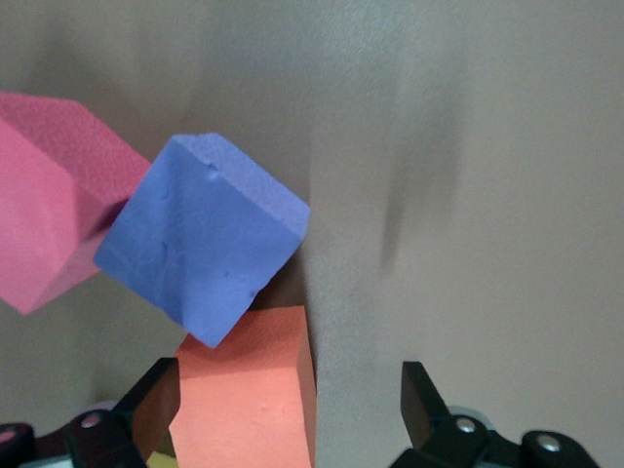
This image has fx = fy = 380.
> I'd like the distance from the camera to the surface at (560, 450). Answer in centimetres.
9.2 centimetres or so.
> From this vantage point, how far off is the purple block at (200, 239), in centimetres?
Close to 13.9 centimetres.
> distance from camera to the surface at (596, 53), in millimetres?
It's roughly 173 millimetres from the lens.
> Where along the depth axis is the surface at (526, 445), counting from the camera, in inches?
Depth: 3.8 inches.
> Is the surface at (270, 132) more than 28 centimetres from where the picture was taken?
no
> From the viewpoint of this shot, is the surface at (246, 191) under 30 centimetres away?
yes
